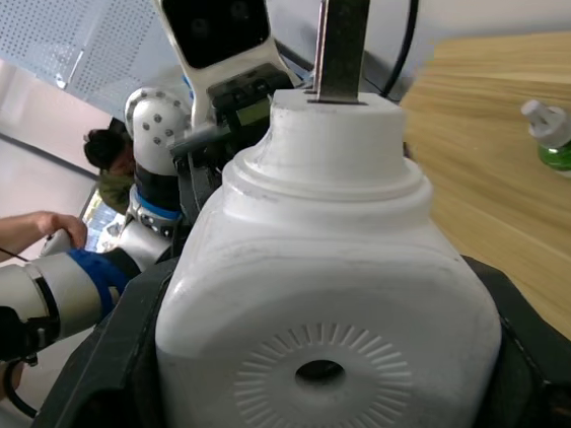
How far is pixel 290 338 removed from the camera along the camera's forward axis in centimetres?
6.2

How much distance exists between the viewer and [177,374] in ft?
0.20

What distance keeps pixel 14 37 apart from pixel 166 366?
1.29 m

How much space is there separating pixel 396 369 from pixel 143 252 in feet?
0.97

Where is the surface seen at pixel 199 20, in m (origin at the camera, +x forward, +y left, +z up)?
(0.164, 0.036, 0.080)

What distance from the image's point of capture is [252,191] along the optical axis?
0.213 ft

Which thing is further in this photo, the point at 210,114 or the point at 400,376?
the point at 210,114

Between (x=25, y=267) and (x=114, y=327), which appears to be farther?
(x=25, y=267)

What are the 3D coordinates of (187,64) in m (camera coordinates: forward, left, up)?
(0.174, 0.044, 0.066)

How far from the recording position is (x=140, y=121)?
0.27 meters

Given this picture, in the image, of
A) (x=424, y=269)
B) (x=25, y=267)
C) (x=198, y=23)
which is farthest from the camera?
(x=25, y=267)

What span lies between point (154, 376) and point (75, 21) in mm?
1242

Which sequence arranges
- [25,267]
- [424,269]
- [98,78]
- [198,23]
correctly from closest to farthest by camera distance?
[424,269], [198,23], [25,267], [98,78]

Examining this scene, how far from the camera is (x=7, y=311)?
0.26 meters

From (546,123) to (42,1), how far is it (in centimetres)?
119.2

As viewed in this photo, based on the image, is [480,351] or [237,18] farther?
[237,18]

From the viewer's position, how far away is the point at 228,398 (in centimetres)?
6.5

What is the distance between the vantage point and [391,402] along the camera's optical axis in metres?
0.07

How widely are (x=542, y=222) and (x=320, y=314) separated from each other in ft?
1.17

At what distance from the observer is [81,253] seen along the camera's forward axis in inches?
12.67

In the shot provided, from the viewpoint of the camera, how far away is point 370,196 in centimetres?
6.1

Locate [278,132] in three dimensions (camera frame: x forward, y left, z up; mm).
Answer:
(65, 1, 13)
